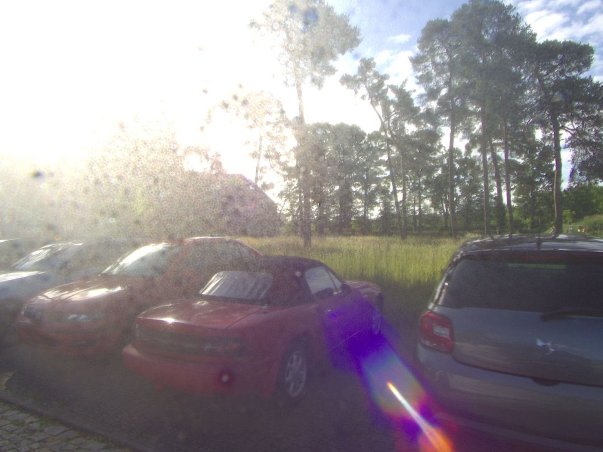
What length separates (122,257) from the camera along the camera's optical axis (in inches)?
242

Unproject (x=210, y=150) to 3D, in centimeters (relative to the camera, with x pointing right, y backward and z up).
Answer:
(-354, -1542, 282)

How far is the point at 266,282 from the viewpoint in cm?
462

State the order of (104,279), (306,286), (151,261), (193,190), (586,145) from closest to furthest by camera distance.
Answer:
(306,286) < (104,279) < (151,261) < (193,190) < (586,145)

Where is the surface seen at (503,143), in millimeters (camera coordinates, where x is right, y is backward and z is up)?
(24106, -49281, 9448)

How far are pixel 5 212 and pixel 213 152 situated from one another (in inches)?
2129

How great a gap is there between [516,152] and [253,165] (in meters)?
34.1

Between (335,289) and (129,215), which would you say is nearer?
(335,289)

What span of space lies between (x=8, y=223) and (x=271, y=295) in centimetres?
6311

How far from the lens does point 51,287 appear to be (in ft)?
17.0

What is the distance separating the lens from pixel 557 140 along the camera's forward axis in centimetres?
3757

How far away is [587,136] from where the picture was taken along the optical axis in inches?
1619

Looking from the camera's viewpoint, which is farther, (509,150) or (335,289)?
(509,150)

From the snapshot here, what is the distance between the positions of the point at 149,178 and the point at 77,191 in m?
27.1

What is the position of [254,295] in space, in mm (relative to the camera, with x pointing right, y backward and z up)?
(-604, -5016, -849)

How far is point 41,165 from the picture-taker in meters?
11.8

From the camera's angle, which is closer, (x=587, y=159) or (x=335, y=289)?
(x=335, y=289)

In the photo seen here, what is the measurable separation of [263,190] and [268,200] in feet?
5.35

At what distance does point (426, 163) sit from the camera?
55.1 meters

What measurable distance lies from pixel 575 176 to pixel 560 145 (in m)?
3.51

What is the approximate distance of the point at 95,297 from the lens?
15.0 feet

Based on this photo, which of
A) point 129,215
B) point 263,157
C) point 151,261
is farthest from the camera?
point 263,157

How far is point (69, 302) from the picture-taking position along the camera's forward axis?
4.51 m
